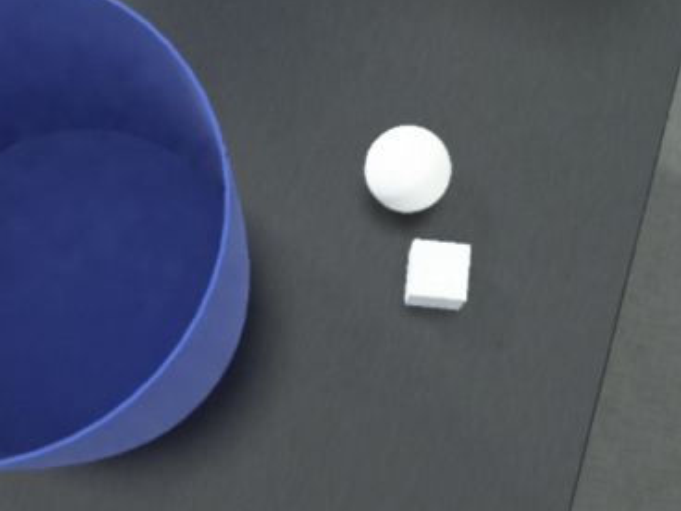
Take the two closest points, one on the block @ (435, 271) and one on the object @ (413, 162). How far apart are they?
About 2.2 cm.

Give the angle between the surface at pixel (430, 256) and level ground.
About 0 degrees.

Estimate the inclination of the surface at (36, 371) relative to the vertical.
About 90 degrees.

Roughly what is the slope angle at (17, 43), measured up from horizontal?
About 89 degrees.

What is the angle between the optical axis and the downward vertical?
About 13 degrees.

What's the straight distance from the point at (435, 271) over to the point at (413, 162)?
About 7.2 cm.

